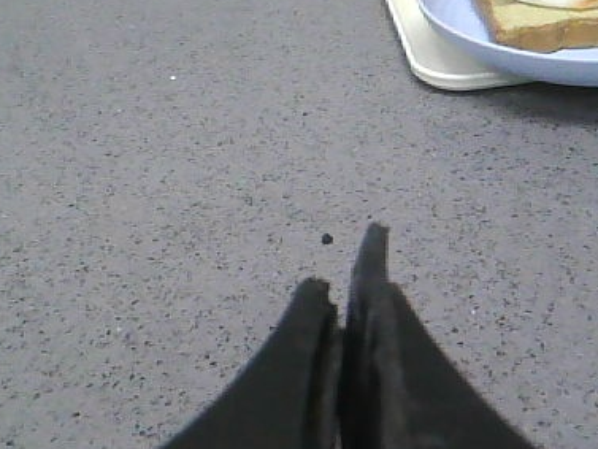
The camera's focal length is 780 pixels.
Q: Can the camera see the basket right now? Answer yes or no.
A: No.
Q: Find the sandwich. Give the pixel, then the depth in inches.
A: column 587, row 7, 17.7 inches
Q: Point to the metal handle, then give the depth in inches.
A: Can't see any metal handle.
